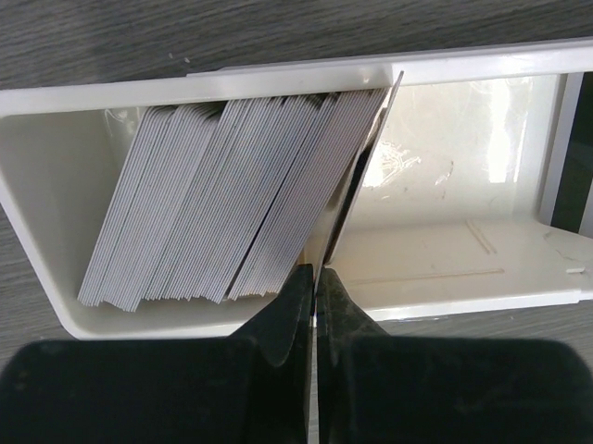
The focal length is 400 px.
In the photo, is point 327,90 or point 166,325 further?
point 166,325

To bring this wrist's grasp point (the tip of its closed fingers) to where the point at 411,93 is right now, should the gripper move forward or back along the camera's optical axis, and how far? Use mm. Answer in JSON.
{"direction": "forward", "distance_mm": 23}

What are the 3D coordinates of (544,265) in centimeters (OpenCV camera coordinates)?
(10.7, 1.9, 16.5)

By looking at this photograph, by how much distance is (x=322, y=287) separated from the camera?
0.380ft

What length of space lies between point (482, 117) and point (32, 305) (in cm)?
25.7

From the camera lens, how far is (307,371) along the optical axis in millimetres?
83

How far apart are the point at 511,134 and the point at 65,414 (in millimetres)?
197

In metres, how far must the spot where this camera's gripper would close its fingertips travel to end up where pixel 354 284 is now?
0.029

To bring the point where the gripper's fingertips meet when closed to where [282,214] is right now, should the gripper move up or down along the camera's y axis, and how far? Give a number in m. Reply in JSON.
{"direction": "up", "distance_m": 0.021}

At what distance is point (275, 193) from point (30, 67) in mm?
124

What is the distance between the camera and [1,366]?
0.837 feet

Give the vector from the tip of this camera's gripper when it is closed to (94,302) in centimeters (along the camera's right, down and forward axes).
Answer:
(-8.1, 1.2, 0.5)

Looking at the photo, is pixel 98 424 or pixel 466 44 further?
pixel 466 44

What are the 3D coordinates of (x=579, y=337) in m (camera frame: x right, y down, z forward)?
(0.182, 0.074, 0.244)

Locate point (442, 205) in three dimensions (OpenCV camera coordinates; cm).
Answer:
(7.3, -0.8, 19.7)

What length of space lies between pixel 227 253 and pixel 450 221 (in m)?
0.119

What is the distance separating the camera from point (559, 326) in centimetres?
24.0

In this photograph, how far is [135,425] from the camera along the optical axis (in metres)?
0.030

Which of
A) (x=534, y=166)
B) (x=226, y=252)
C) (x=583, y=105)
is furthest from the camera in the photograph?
(x=534, y=166)

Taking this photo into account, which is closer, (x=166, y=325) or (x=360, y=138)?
(x=360, y=138)

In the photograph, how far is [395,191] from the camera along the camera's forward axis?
19.3cm

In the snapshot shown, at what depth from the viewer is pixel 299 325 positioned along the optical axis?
0.288 feet

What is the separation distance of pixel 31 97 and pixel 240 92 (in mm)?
59

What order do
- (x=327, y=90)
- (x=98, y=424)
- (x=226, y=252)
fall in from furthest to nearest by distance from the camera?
(x=226, y=252)
(x=327, y=90)
(x=98, y=424)

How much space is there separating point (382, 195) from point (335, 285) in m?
0.088

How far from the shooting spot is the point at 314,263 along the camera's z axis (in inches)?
5.94

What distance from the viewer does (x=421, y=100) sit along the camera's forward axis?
173 mm
